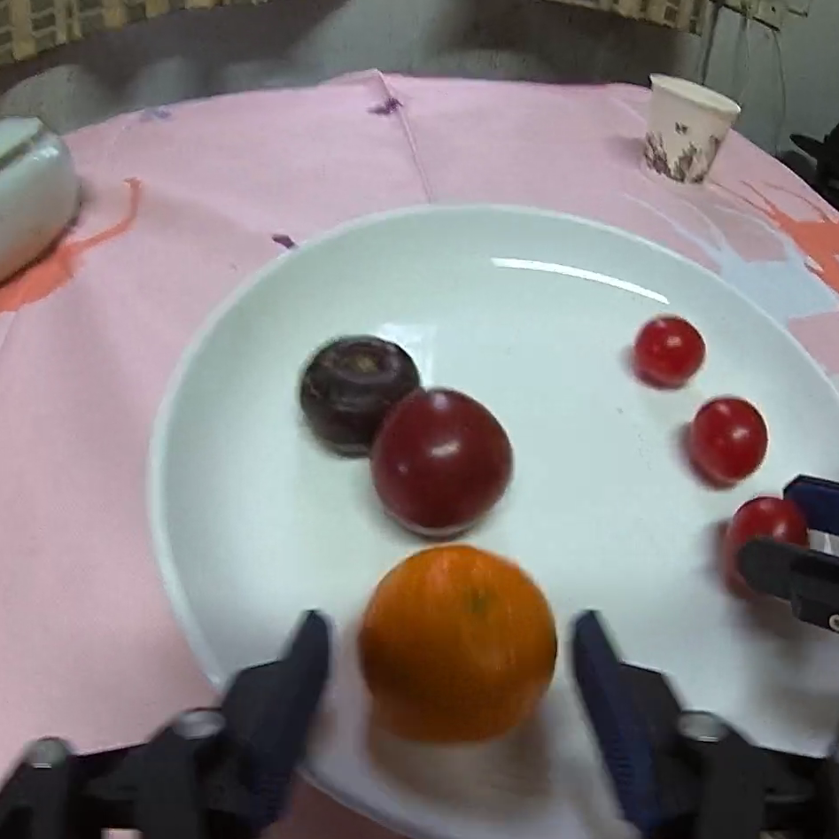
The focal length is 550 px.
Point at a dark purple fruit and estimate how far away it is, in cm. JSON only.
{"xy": [359, 392], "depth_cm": 16.7}
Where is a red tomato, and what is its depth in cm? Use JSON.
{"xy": [765, 529], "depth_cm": 14.4}
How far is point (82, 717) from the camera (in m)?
0.123
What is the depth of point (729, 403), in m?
0.175
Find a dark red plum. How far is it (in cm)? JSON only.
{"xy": [440, 462], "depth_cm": 14.2}
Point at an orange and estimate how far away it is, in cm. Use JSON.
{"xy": [457, 644], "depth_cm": 10.4}
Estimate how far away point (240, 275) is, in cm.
23.8
